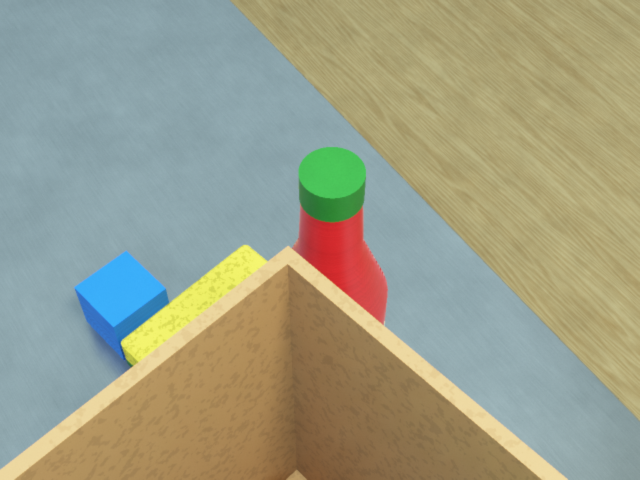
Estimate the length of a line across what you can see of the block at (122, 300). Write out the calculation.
True size ~ 4.5 cm
Endpoints: (95, 273), (143, 322)
Apparent size = sqrt((143 - 95)**2 + (322 - 273)**2) = 69 px
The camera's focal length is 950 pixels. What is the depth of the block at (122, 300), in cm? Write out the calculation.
Distance from the camera = focal length * true size / apparent size = 950 * 4.5 / 69 = 62.0 cm
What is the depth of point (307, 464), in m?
0.557
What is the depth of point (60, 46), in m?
0.808
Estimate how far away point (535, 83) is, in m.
2.105
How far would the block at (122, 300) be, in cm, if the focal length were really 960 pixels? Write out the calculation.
Distance from the camera = focal length * true size / apparent size = 960 * 4.5 / 69 = 62.6 cm
